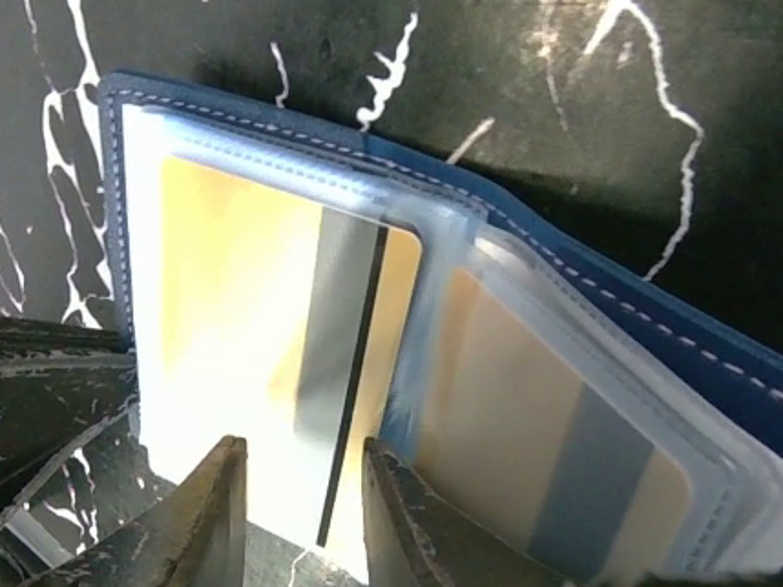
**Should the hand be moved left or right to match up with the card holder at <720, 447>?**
Confirmed: right.

